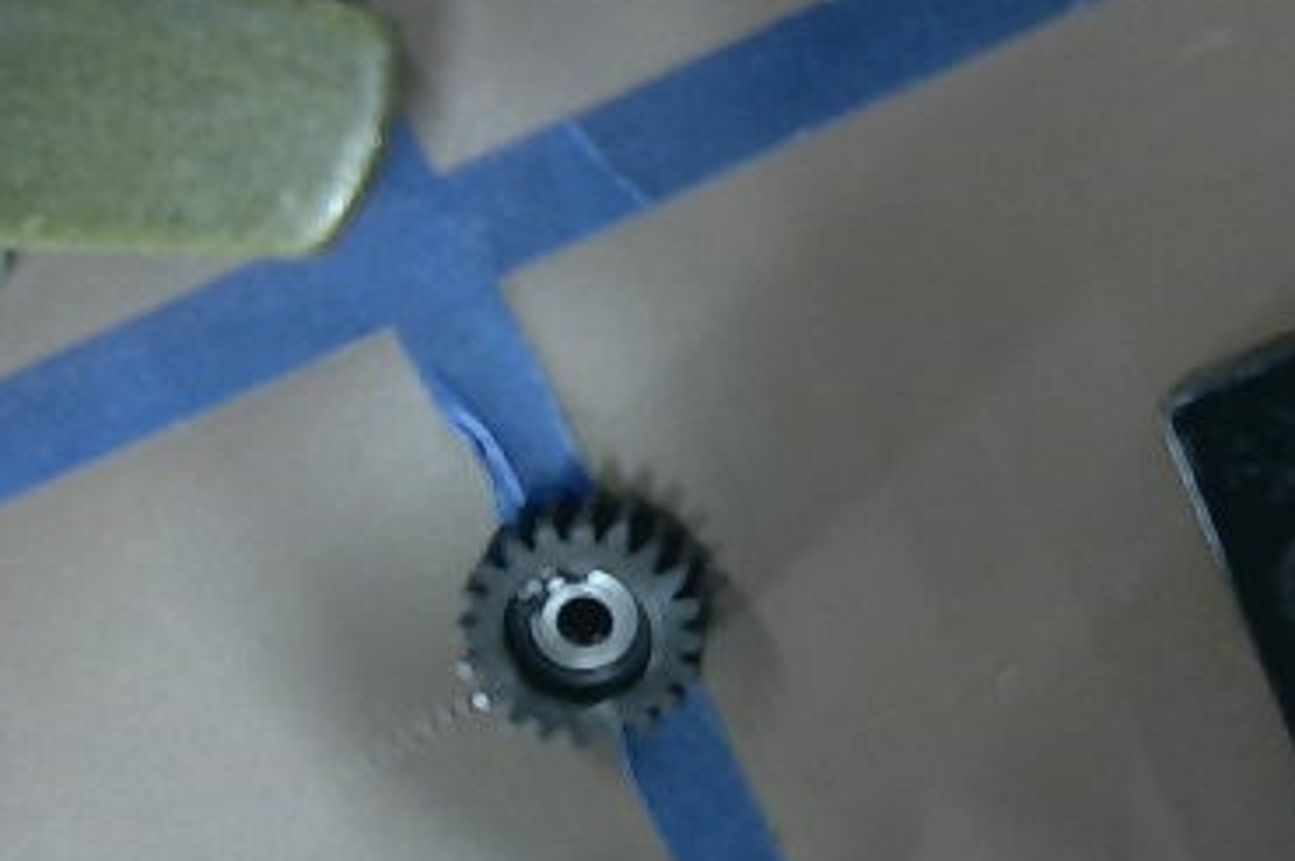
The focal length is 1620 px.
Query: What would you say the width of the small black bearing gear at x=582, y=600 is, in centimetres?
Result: That'd be about 2.1 cm.
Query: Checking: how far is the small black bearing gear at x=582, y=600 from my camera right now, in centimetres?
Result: Approximately 14.6 cm.
